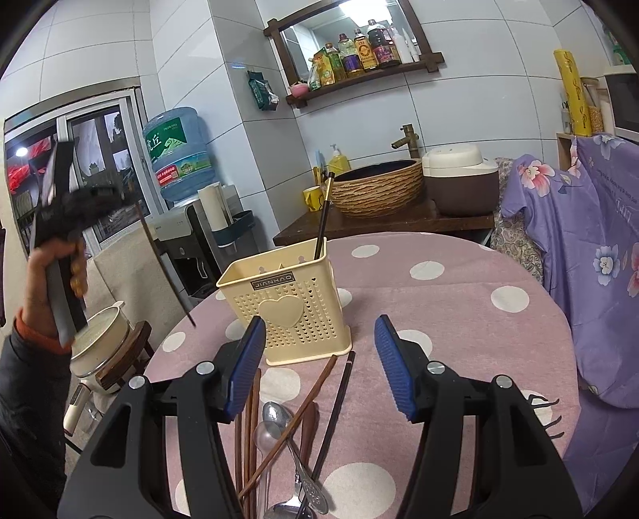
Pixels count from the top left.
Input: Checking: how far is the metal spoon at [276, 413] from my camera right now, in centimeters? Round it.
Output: Around 25 centimeters.
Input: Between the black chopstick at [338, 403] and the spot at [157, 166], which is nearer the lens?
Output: Closer: the black chopstick at [338, 403]
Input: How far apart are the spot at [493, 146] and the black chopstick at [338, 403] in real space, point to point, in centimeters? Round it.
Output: approx 113 centimeters
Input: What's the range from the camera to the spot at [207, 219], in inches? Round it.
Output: Close to 34 inches.
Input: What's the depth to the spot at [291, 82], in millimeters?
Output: Around 1002 millimeters.
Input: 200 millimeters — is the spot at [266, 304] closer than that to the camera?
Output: no
